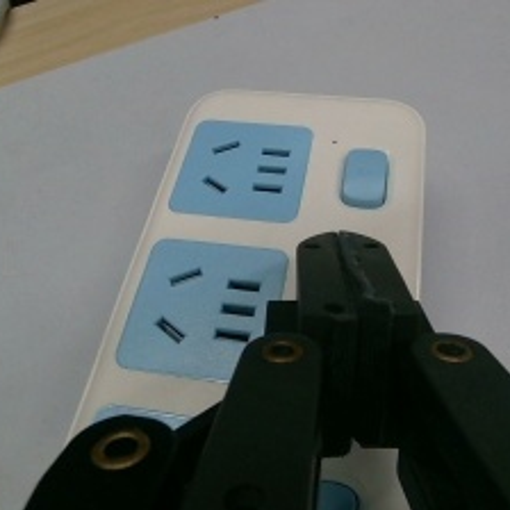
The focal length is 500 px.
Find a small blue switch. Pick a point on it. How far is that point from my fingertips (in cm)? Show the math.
Where the fingertips would meet: at (345, 306), depth ≈ 11.4 cm
Small blue switch: at (363, 181), depth ≈ 12.7 cm
Ahead = object depth - fingertip depth = 12.7 - 11.4 = 1.3 cm
Right of the fingertips ≈ 0.6 cm
Down from the fingertips ≈ -3.1 cm
Distance = sqrt(ahead^2 + right^2 + down^2) = sqrt(1.3^2 + 0.6^2 + (-3.1)^2) = 3.4 cm
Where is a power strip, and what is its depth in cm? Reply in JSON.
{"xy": [240, 185], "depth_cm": 13.0}
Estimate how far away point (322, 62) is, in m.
0.197
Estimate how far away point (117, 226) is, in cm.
16.3
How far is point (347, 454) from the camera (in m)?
0.081
